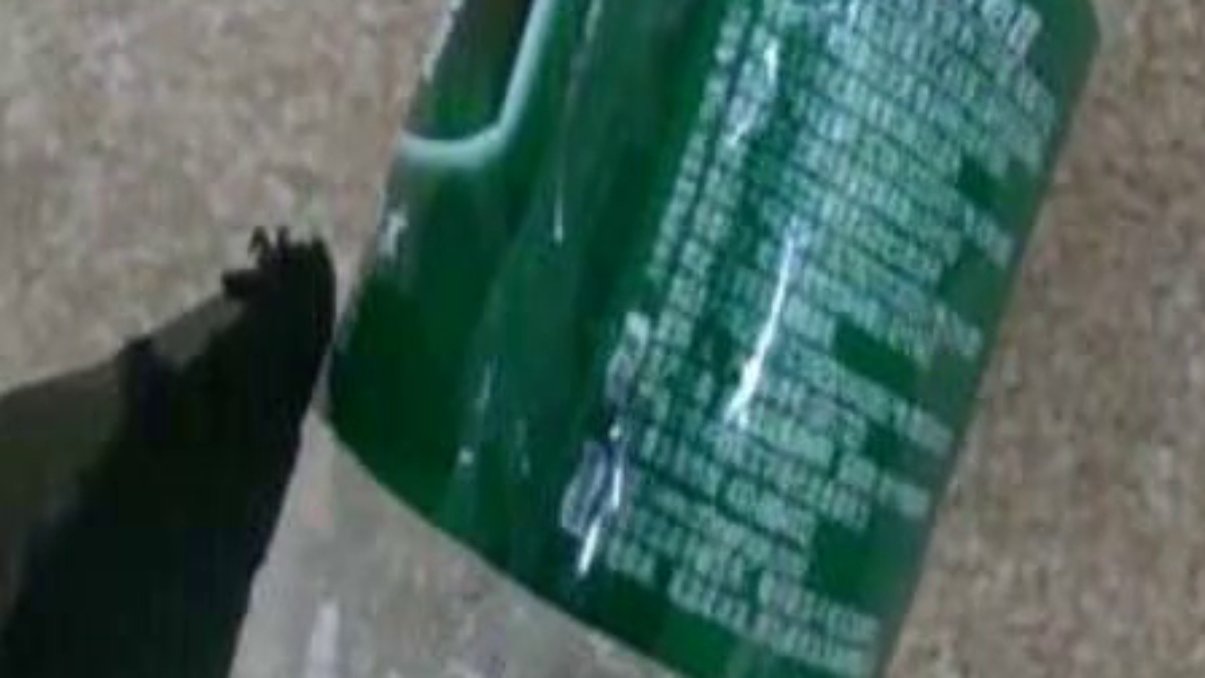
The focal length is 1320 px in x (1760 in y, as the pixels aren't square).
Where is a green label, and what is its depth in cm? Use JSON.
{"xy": [759, 71], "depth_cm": 10.5}
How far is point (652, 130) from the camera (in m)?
0.105
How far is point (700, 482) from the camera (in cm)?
10.6
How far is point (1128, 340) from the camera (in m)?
0.161
